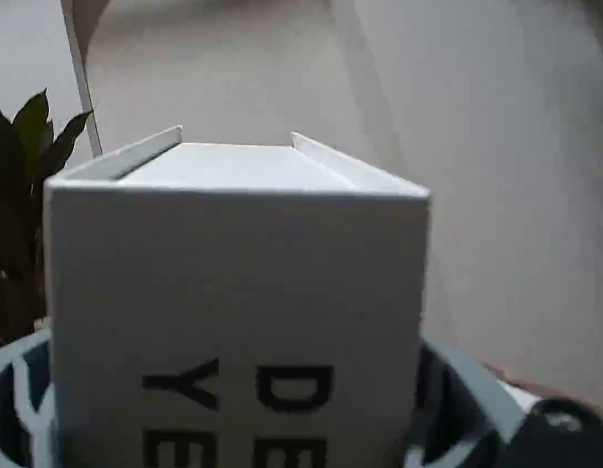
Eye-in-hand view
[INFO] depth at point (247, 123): 157.3cm
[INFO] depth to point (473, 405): 9.0cm
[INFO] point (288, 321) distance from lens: 8.2cm
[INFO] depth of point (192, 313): 8.1cm
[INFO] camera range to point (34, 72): 126.0cm
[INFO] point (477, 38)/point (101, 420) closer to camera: Point (101, 420)
